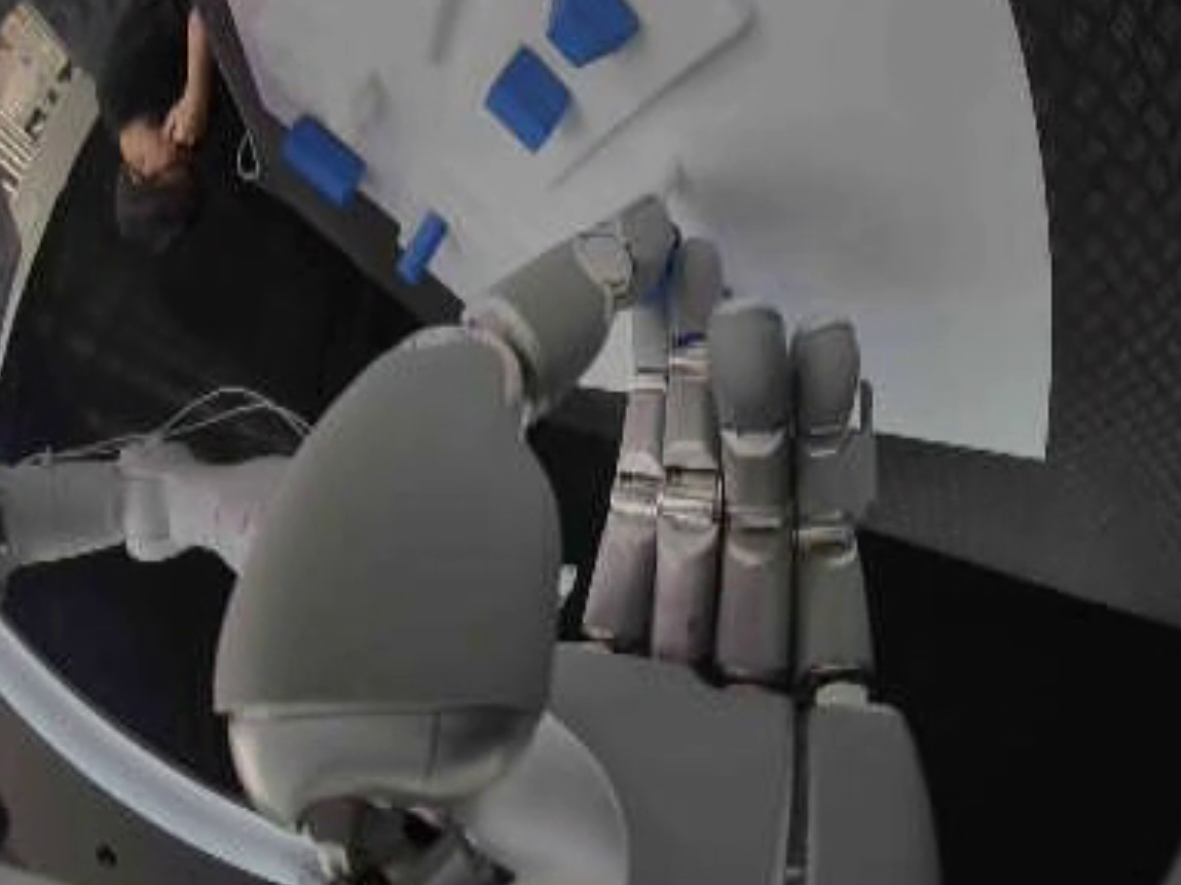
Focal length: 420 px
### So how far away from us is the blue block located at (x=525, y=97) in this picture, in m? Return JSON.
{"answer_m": 0.111}

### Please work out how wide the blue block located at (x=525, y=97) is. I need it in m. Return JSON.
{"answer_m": 0.020}

